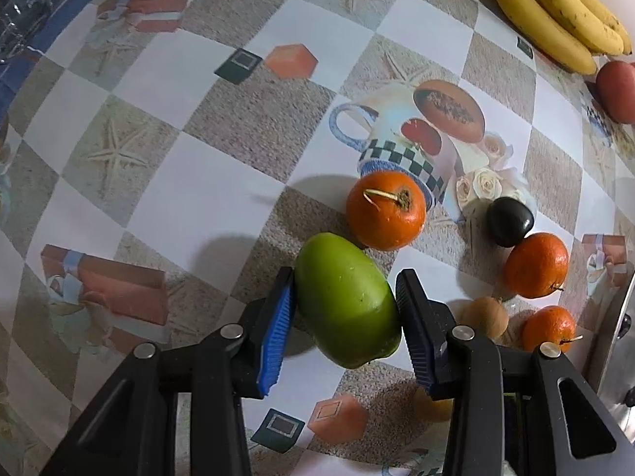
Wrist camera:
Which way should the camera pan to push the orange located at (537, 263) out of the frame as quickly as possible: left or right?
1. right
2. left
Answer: 2
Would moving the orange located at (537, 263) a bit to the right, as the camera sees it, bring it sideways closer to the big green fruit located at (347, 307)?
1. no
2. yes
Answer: 1
